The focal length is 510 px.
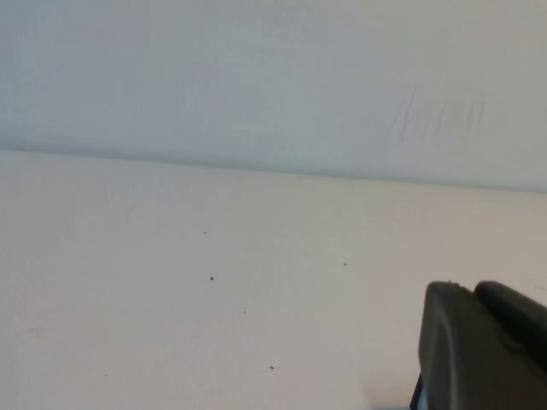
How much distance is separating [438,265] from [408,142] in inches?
9.23

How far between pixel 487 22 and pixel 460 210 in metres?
0.228

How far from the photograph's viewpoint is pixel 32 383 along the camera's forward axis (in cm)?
30.9

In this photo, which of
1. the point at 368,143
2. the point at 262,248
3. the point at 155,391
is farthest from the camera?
the point at 368,143

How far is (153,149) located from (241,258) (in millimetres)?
268

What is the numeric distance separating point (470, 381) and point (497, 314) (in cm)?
2.6

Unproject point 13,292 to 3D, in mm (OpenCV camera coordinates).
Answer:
(-193, 61, 392)

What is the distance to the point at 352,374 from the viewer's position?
1.125ft

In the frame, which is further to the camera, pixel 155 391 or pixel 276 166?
pixel 276 166

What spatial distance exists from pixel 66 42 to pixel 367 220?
15.84 inches

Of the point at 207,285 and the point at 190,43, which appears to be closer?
the point at 207,285

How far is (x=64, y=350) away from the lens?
0.336 m

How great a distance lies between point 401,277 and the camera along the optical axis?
18.59 inches

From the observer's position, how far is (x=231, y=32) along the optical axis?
0.611 m

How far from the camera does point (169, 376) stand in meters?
0.324

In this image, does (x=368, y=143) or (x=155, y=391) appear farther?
(x=368, y=143)

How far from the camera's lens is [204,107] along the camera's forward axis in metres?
0.650

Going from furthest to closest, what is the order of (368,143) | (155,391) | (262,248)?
(368,143), (262,248), (155,391)

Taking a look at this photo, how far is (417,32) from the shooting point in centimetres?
62.6

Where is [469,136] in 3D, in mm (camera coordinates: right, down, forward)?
(265, -101, 691)

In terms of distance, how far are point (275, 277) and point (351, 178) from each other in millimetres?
296

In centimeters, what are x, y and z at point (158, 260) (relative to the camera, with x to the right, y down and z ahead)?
(-9.8, 4.2, 45.4)

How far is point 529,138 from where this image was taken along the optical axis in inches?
27.51
